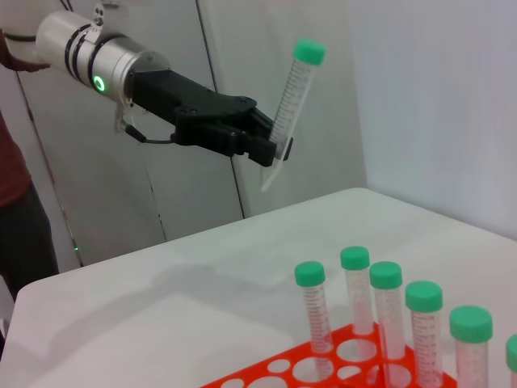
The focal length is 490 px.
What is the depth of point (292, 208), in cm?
86.9
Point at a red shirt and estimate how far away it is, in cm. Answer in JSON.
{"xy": [14, 177], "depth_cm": 122.1}
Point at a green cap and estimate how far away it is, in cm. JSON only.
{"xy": [471, 321], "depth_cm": 25.8}
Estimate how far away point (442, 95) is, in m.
0.678
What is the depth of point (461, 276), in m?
0.553
